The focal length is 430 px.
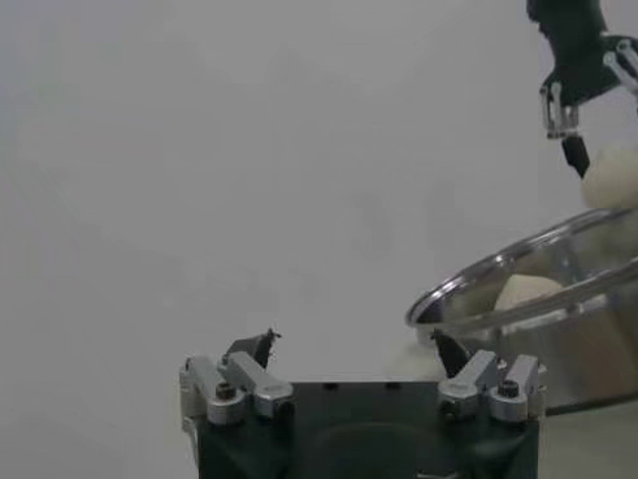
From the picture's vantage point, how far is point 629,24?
2.556 feet

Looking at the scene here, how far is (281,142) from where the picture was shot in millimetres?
663

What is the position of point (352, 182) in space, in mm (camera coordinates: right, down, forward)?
(54, -89, 677)

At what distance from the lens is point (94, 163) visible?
0.62 metres

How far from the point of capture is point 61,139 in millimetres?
622

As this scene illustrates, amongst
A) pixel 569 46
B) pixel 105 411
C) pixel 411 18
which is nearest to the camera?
pixel 569 46

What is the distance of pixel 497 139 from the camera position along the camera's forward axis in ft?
2.34

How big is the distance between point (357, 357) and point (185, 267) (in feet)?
0.96

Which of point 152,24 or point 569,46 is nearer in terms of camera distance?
point 569,46

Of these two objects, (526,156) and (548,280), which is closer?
(548,280)

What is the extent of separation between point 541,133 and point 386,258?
35.3 cm

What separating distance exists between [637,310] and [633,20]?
813mm

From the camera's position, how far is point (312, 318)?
0.65 meters

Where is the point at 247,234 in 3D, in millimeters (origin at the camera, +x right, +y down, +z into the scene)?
(-106, -7, 644)

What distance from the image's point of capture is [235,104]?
2.161 ft

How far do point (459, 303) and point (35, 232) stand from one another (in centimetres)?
57.4

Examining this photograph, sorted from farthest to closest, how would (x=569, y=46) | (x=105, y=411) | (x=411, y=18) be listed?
1. (x=411, y=18)
2. (x=105, y=411)
3. (x=569, y=46)

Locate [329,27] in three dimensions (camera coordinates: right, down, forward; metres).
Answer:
(0.017, -0.342, 0.692)

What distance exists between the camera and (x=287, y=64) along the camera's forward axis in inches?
26.60

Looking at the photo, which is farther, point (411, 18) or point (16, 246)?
point (411, 18)

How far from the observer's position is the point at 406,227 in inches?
26.87

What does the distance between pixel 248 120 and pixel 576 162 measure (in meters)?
0.45

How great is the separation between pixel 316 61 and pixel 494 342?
54.8 cm
